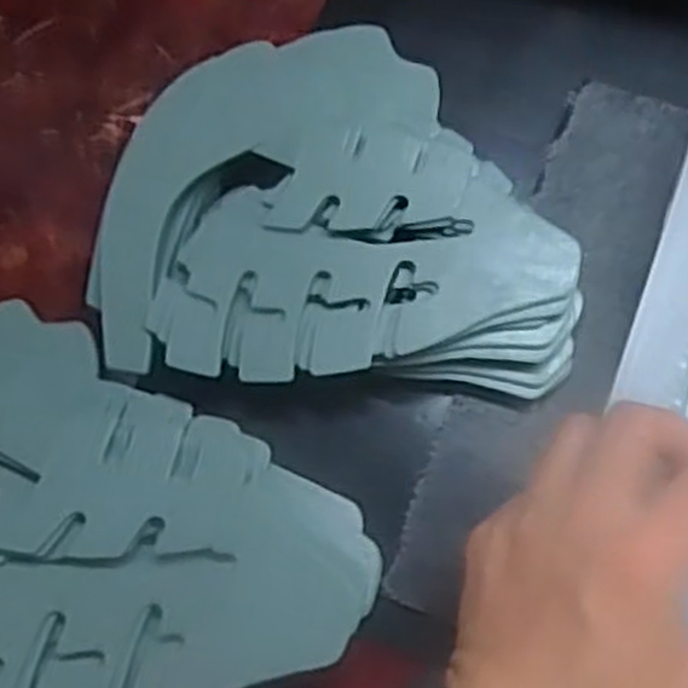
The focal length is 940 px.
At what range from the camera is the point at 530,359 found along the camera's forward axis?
1.176 ft

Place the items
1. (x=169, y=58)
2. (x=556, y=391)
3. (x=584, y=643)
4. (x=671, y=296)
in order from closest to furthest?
(x=584, y=643) < (x=671, y=296) < (x=556, y=391) < (x=169, y=58)

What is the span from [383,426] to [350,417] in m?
0.014

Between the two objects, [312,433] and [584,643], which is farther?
[312,433]

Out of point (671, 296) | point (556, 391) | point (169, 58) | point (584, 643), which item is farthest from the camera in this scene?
point (169, 58)

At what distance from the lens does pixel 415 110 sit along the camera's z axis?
0.402 m

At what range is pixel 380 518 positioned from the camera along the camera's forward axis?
0.370 meters

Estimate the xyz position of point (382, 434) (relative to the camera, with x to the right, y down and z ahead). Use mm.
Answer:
(17, 35, 381)

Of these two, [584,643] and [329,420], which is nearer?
[584,643]

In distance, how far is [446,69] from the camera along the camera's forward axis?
1.361 ft

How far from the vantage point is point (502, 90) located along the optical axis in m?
0.413

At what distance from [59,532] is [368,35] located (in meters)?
0.240

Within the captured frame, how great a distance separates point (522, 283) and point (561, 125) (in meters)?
0.097

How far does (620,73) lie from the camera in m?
0.409

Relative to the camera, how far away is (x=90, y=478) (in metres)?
0.352

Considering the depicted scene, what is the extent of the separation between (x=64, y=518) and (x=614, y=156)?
0.260m

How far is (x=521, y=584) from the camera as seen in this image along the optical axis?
0.933 ft

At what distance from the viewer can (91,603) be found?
1.126 ft

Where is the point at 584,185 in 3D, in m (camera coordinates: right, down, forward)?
(0.105, -0.069, 0.396)

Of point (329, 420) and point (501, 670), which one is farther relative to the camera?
point (329, 420)

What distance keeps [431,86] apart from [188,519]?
20.7 cm

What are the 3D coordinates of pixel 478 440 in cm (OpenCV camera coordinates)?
(5.4, 3.8, 37.7)

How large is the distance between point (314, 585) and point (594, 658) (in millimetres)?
98
